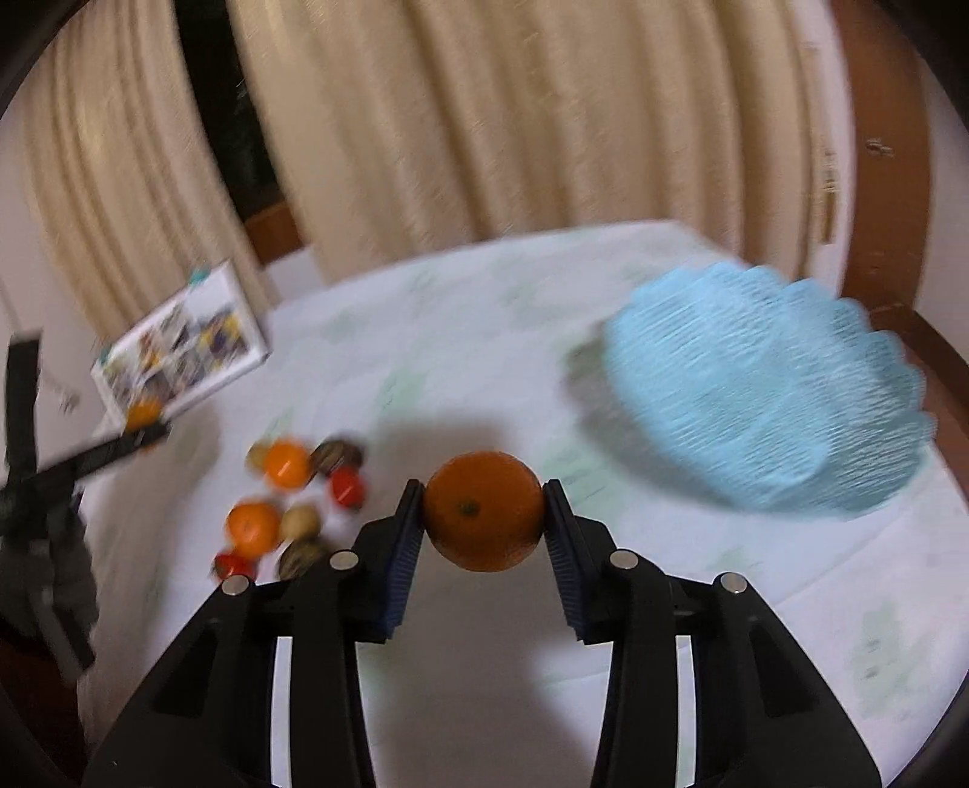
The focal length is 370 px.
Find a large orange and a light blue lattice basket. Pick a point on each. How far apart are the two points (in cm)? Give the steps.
Large orange: pixel (482, 502), depth: about 10.3 cm
Light blue lattice basket: pixel (765, 387), depth: about 20.9 cm
Gap in the image plane: about 20.5 cm
Depth gap = 20.9 - 10.3 = 10.6 cm
Total distance = sqrt(gap in the image plane^2 + depth gap^2) = sqrt(20.5^2 + 10.6^2) = 23.1 cm
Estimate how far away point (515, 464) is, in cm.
11.4
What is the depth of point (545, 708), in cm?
11.7
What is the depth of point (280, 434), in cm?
30.3
